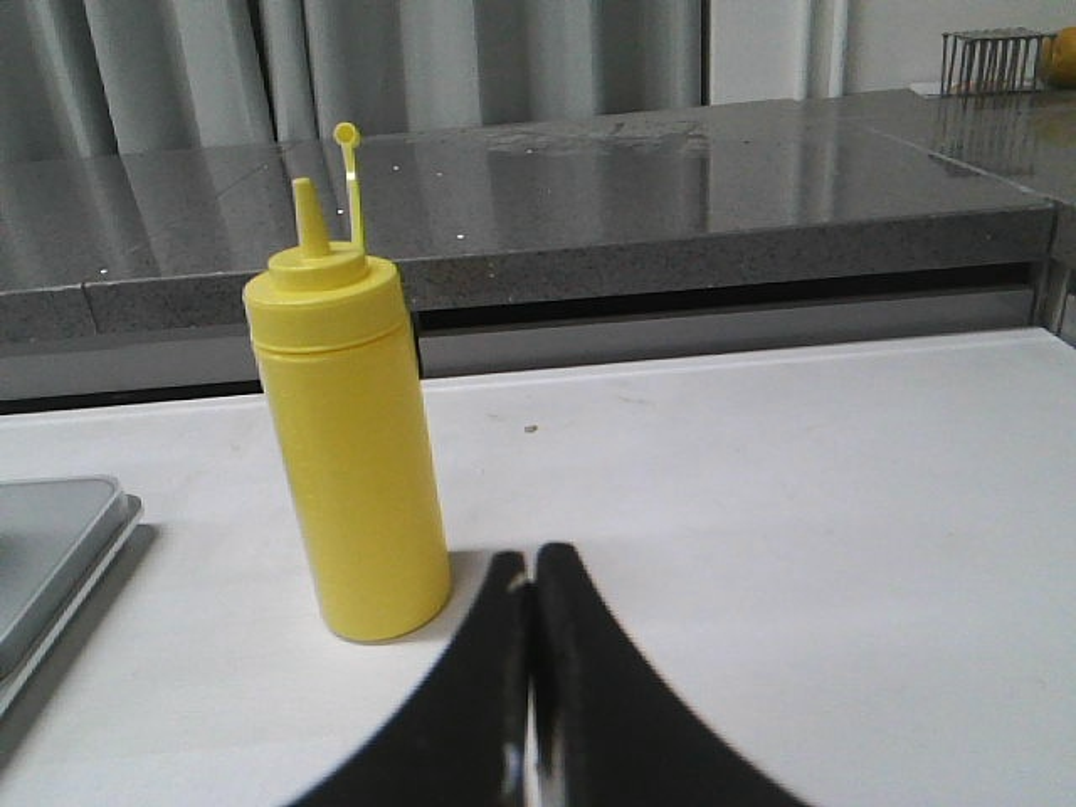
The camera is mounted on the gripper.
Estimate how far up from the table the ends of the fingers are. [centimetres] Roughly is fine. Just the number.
18

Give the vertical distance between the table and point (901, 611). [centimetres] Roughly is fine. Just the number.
0

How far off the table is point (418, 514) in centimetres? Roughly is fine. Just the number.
5

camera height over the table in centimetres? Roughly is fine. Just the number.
26

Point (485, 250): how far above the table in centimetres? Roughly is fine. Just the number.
9

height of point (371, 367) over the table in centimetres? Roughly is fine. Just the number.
13

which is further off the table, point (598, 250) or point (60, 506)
point (598, 250)

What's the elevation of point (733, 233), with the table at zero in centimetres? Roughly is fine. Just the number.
9

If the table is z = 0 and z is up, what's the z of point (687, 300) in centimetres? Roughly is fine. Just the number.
4

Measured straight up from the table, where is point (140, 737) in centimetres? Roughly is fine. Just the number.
0

